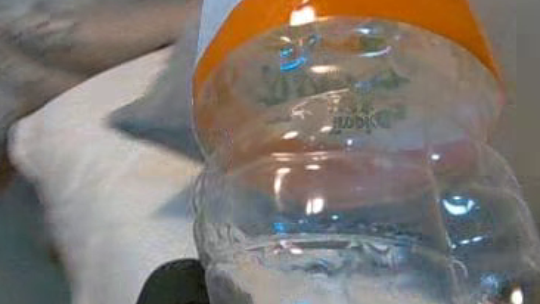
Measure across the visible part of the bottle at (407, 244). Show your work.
True span ~ 4.6 cm
Edges: (198, 247), (539, 243)
Apparent span = sqrt((539 - 198)**2 + (247 - 243)**2) = 341 px
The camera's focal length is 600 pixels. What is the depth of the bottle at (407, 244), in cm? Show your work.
Depth = focal length * true span / apparent span = 600 * 4.6 / 341 = 8.1 cm
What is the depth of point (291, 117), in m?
0.081
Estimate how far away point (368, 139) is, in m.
0.079
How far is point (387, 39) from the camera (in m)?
0.081
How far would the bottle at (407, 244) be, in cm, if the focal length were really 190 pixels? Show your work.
Depth = focal length * true span / apparent span = 190 * 4.6 / 341 = 2.6 cm
